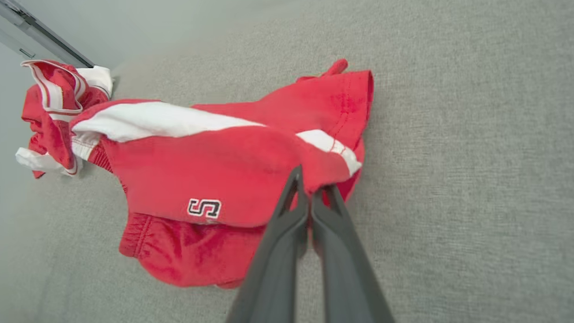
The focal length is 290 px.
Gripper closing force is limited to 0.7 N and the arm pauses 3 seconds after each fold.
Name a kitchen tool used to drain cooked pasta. A colander
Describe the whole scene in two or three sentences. A crumpled red piece of clothing with white stripes lies on a grey surface, with another bunched-up red and white piece of fabric near the upper left. Dark gripper fingers reach in from the bottom of the view, with their tips at the red cloth.
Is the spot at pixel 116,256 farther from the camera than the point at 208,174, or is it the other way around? The spot at pixel 116,256.
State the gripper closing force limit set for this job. The gripper closing force is limited to 0.7 N.
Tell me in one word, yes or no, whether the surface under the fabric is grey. Yes
